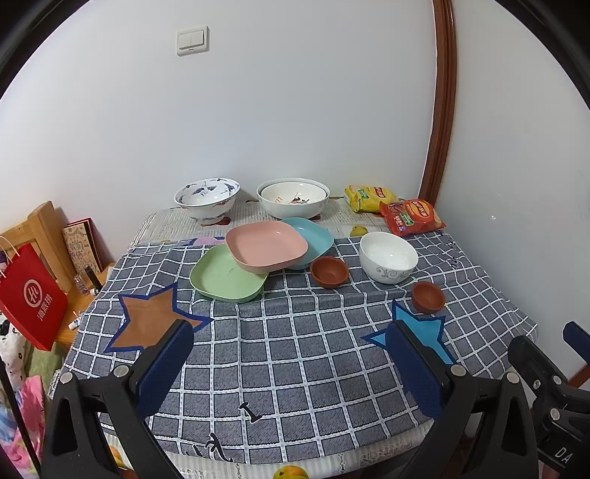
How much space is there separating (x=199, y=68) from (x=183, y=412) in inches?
30.08

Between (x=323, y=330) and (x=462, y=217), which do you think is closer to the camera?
(x=323, y=330)

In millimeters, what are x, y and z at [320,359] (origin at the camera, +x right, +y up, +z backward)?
(37, -170, -293)

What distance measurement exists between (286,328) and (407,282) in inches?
10.11

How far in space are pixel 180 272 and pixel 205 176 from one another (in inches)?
13.84

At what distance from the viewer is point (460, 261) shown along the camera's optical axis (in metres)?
0.461

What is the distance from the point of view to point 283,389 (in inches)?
9.92

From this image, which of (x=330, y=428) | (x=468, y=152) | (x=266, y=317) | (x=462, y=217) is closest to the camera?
(x=330, y=428)

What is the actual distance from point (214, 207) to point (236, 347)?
13.72 inches

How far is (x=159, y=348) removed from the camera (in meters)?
0.072

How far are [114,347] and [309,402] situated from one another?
31.3cm

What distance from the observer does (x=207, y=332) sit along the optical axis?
315 mm

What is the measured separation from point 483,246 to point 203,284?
79.0 centimetres

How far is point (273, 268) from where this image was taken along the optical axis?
0.381 m

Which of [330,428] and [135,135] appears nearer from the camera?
[330,428]

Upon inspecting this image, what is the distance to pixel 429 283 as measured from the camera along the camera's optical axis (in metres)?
0.388

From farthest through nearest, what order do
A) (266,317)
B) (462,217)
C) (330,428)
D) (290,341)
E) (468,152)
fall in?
(462,217)
(468,152)
(266,317)
(290,341)
(330,428)

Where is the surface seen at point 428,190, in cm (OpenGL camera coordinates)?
(51.5, 20.0, -77.3)

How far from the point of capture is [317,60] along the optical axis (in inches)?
20.33

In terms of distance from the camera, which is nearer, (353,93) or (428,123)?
(353,93)

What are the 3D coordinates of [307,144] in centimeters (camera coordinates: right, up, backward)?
(4.0, 29.1, -66.0)

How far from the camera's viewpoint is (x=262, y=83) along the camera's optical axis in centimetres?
53.6

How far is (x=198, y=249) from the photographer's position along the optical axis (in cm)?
47.5
